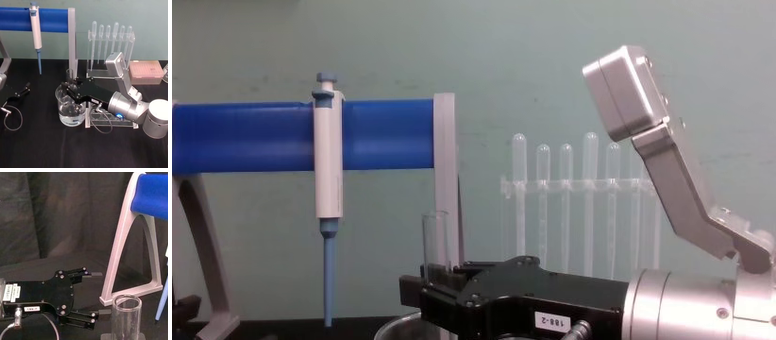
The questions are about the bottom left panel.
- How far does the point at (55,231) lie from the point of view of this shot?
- 781mm
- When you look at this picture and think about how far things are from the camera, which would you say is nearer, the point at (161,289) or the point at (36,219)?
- the point at (161,289)
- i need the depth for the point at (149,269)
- 878mm
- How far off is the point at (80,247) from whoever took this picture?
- 833mm
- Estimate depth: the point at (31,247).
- 762mm
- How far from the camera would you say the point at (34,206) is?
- 723mm
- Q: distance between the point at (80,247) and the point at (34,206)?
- 215mm
